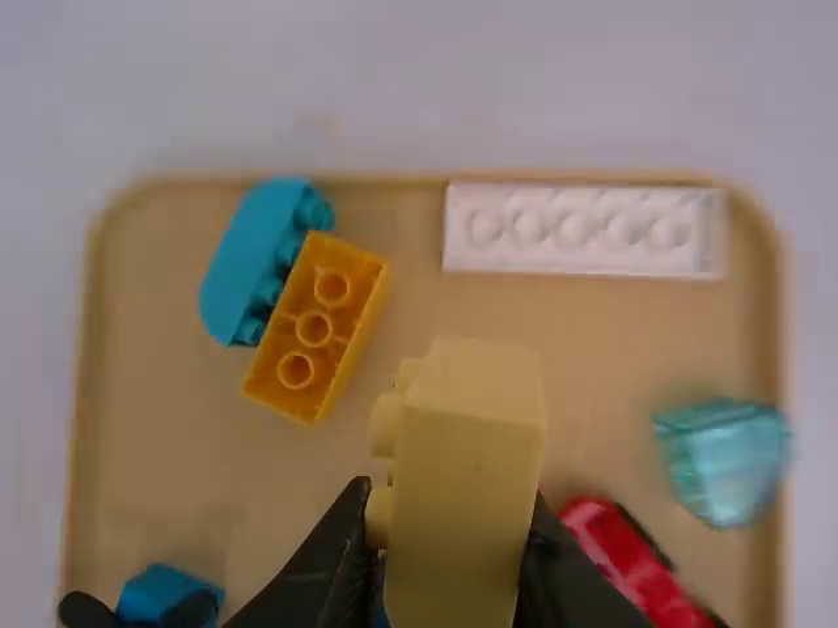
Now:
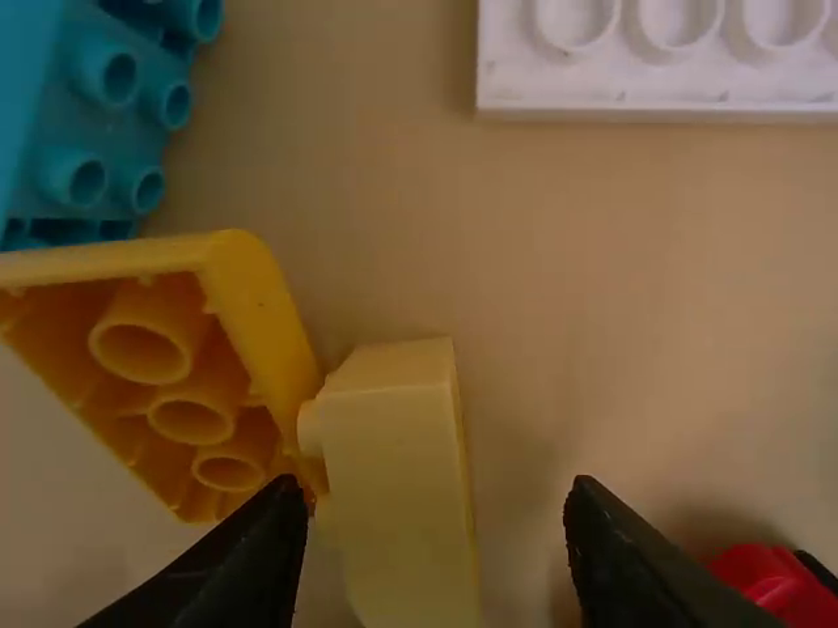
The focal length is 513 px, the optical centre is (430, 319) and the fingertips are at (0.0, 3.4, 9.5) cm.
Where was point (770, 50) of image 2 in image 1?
[575, 246]
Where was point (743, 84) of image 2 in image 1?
[563, 260]
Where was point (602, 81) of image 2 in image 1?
[500, 258]
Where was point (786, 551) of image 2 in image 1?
[609, 502]
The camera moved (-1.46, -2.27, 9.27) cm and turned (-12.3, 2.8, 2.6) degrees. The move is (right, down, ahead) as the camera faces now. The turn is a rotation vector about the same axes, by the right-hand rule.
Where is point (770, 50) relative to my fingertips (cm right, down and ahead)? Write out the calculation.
Same point in image 1: (575, 246)
Lens distortion: small
Without the rotation = (575, 246) rotated by (12.3, -2.8, -2.6) degrees = (549, 124)
Disparity in x = 549 − 770 = -221 px
Pixels from centre = 549 − 430 = 119 px
Depth = (focal length × move right − pixels from centre × move ahead) / disparity = (513 × (-1.46) − 119 × 9.27) / (-221) = (-748.98 − 1103.13) / (-221) = -1852.11 / (-221) = 8.4 cm
Right of the camera = (x − centre x) × depth / focal length = (770 − 430) × 8.4 / 513 = 5.6 cm
Down from the camera = (y − centre y) × depth / focal length = (50 − 319) × 8.4 / 513 = -4.4 cm
From the fingertips = (right, down, depth) − fingertips = (5.6, -4.4, 8.4) − (0.0, 3.4, 9.5) = (5.6, -7.8, -1.1) cm
Between the fingers? no
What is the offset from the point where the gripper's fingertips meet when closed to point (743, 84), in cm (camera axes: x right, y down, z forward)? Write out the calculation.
Same point in image 1: (563, 260)
Lens distortion: small
Without the rotation = (563, 260) rotated by (12.3, -2.8, -2.6) degrees = (537, 139)
Disparity in x = 537 − 743 = -206 px
Pixels from centre = 537 − 430 = 107 px
Depth = (focal length × move right − pixels from centre × move ahead) / disparity = (513 × (-1.46) − 107 × 9.27) / (-206) = (-748.98 − 991.89) / (-206) = -1740.87 / (-206) = 8.5 cm
Right of the camera = (x − centre x) × depth / focal length = (743 − 430) × 8.5 / 513 = 5.2 cm
Down from the camera = (y − centre y) × depth / focal length = (84 − 319) × 8.5 / 513 = -3.9 cm
From the fingertips = (right, down, depth) − fingertips = (5.2, -3.9, 8.5) − (0.0, 3.4, 9.5) = (5.2, -7.3, -1.0) cm
Between the fingers? no
